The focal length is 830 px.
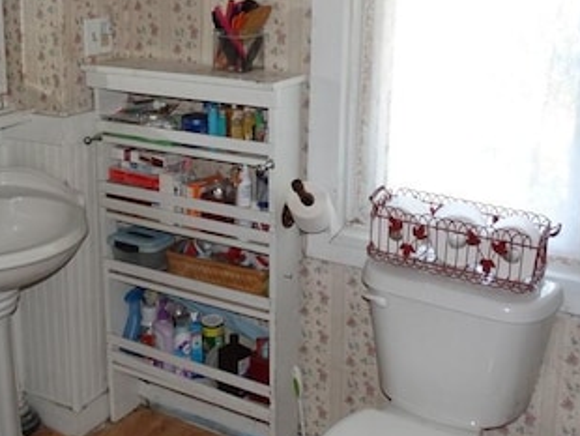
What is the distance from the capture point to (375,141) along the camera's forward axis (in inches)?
96.0

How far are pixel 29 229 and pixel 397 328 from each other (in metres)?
1.12

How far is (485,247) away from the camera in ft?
6.80

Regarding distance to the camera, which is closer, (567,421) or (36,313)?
(567,421)

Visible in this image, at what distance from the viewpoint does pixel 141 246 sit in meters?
2.63

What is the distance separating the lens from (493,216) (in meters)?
2.14

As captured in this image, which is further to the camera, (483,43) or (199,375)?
(199,375)

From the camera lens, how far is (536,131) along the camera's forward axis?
2198mm

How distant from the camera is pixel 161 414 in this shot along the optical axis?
293 centimetres

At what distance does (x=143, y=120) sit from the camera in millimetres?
2524

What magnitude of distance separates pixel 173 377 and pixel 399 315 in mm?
904

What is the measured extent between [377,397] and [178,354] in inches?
25.7

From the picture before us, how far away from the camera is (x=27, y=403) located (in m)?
2.84

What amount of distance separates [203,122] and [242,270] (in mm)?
466

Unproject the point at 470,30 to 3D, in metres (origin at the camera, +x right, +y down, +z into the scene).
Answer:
(0.47, -0.49, 2.21)

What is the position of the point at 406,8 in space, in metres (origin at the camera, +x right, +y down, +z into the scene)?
(0.32, -0.58, 2.29)

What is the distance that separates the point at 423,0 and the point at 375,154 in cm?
46

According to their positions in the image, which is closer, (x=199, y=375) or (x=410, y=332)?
(x=410, y=332)

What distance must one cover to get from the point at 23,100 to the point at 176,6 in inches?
22.9

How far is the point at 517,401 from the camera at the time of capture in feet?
7.07

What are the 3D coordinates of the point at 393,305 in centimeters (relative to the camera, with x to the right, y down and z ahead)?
(26, 22, 216)
